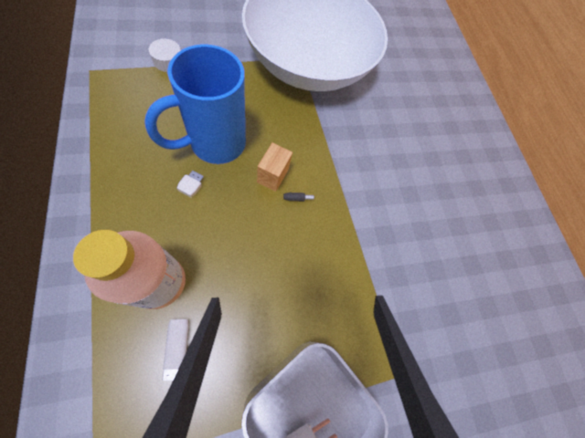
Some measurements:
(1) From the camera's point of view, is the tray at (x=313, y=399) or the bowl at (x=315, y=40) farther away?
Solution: The more distant is the bowl.
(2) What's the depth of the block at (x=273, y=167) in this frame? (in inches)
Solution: The camera is 12.1 inches from the block at (x=273, y=167).
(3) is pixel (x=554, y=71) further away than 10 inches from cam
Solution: yes
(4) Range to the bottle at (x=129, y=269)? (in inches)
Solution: It's 7.4 inches away.
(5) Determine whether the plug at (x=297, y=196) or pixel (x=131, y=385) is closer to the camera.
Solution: It's pixel (x=131, y=385).
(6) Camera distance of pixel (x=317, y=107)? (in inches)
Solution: About 15.4 inches from the camera.
